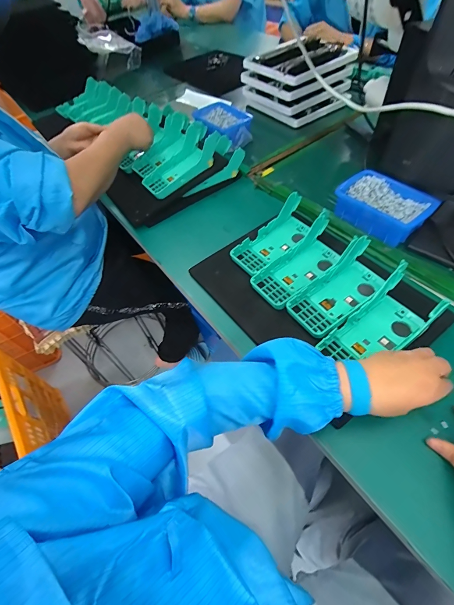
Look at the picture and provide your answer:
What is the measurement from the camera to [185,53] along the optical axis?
4.376 ft

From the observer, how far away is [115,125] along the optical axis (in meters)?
0.634

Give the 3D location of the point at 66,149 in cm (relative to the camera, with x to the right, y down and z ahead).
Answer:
(-39.7, -38.0, 74.7)

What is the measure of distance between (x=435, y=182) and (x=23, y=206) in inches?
25.99

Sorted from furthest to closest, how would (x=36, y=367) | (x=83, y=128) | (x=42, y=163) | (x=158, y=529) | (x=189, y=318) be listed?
1. (x=36, y=367)
2. (x=189, y=318)
3. (x=83, y=128)
4. (x=42, y=163)
5. (x=158, y=529)

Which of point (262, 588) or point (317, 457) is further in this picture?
point (317, 457)

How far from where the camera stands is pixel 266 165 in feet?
2.345

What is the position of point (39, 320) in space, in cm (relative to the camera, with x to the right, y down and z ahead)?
(-43.8, 4.2, 70.5)

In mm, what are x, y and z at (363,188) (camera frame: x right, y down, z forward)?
(251, -210, 555)

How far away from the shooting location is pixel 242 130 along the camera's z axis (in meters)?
0.737

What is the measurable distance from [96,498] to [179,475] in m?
0.120

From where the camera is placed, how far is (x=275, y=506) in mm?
496

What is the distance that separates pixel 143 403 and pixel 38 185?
1.270 ft

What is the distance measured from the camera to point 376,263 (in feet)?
1.680

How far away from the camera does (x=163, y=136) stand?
2.336 ft

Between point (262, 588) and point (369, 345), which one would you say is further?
point (369, 345)

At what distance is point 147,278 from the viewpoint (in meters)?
0.778

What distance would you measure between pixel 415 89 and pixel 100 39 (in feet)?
4.086

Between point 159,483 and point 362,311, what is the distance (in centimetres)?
35.1

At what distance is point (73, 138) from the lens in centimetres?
73.2

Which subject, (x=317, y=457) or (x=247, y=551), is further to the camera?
(x=317, y=457)

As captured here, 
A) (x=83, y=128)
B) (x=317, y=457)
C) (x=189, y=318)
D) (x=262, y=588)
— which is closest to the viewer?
(x=262, y=588)

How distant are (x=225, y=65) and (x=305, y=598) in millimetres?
1410
